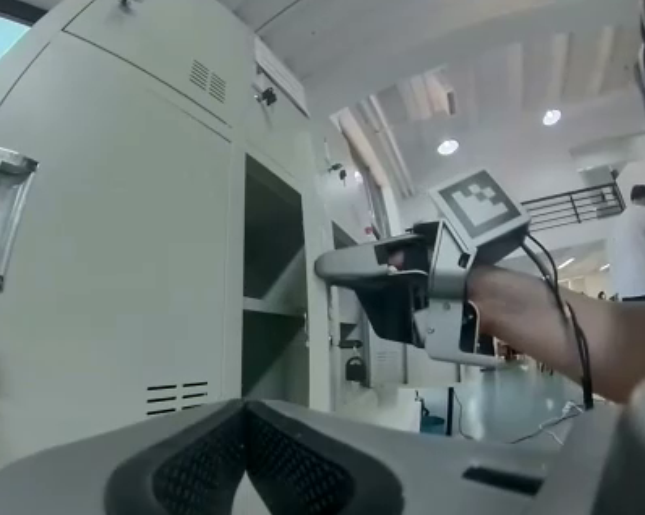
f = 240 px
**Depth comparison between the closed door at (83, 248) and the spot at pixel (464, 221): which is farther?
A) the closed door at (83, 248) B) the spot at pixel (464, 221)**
B

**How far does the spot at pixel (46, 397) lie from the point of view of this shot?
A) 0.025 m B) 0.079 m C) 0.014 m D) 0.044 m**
B

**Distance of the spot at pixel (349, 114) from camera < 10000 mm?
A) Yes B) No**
A

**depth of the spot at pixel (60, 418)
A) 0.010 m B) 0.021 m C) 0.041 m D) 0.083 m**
D

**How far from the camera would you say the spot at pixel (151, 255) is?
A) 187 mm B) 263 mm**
A

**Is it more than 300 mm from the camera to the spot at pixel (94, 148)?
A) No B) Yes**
A

